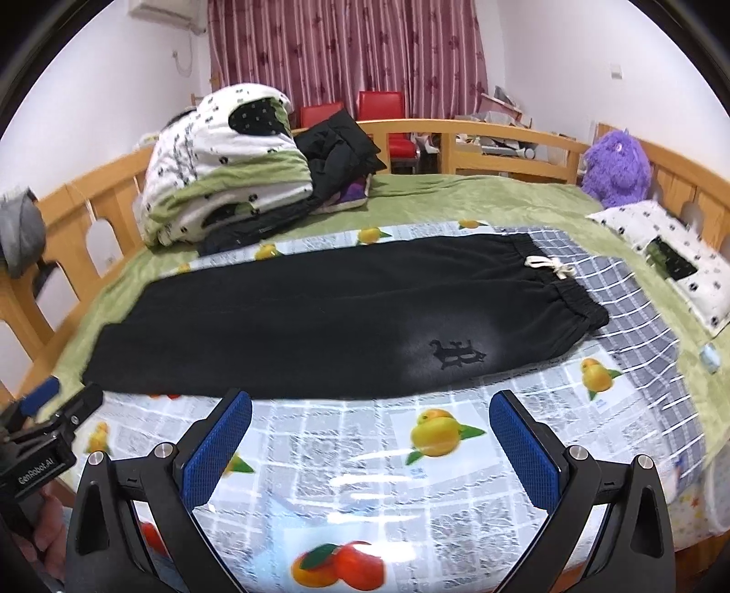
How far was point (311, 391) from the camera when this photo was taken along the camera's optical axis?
32.3 cm

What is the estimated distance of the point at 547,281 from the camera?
42.0cm

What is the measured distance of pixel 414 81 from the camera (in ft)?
5.72

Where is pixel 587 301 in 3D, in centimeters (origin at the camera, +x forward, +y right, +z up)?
(35.2, 34.6, 1.5)

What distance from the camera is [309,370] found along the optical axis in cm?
34.2

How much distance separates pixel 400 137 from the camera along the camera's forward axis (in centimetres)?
177.8

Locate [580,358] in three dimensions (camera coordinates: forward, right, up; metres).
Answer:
(0.318, 0.300, -0.068)

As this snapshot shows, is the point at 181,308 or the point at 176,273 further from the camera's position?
the point at 176,273

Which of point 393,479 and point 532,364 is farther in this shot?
point 532,364

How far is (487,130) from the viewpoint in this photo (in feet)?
2.97

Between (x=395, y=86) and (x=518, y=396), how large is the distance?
2430 millimetres

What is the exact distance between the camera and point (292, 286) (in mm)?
488

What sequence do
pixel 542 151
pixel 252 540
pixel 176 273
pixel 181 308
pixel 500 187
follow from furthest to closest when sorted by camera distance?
pixel 542 151
pixel 500 187
pixel 176 273
pixel 181 308
pixel 252 540

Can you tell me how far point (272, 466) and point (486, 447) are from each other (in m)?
0.23

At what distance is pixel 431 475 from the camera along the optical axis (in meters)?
0.24

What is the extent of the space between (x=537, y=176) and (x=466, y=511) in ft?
4.41

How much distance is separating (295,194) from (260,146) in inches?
6.68

